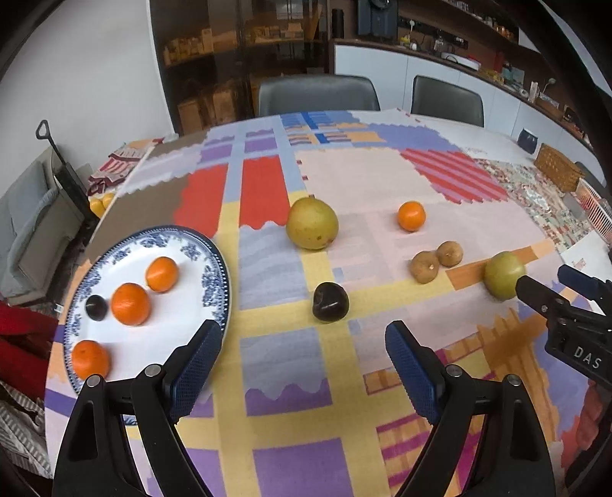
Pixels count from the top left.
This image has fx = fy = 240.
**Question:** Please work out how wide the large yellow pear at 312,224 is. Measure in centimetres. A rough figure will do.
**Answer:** 5 centimetres

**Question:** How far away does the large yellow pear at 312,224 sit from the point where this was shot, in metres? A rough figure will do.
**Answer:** 0.20 metres

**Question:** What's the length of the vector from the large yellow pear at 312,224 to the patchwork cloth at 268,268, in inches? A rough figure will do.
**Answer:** 2 inches

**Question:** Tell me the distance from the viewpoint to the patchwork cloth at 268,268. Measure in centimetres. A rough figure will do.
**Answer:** 21 centimetres

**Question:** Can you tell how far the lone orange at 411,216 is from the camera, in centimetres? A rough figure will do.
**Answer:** 22 centimetres

